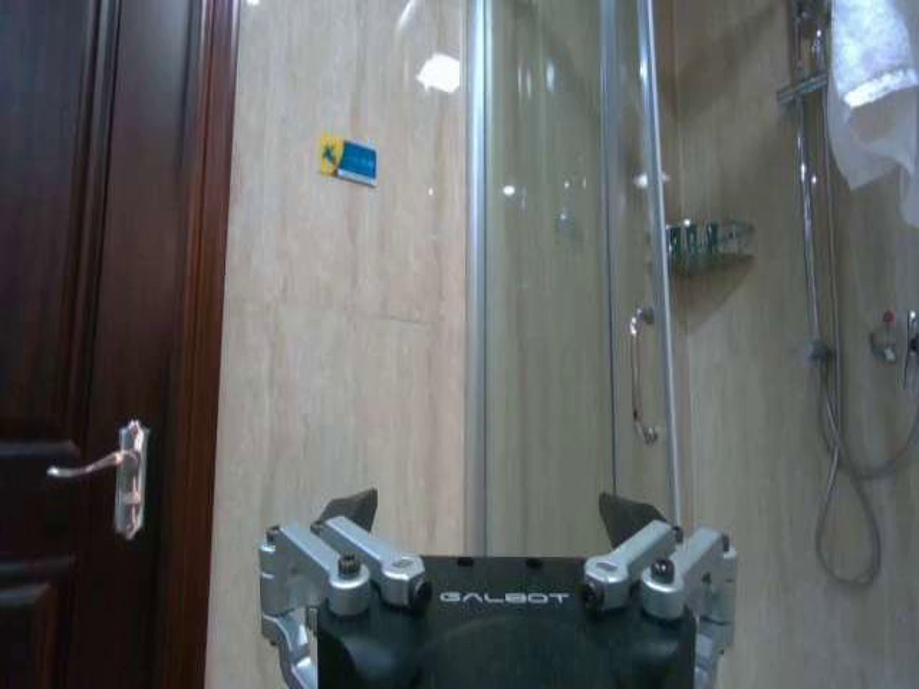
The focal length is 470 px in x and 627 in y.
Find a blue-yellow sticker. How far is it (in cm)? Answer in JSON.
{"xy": [342, 158], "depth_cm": 96.1}
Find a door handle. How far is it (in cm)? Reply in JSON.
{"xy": [129, 460], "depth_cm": 79.2}
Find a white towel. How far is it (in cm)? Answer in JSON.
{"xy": [872, 101], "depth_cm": 51.0}
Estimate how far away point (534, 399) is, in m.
0.93
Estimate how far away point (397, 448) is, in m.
0.96
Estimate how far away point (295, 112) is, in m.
0.92
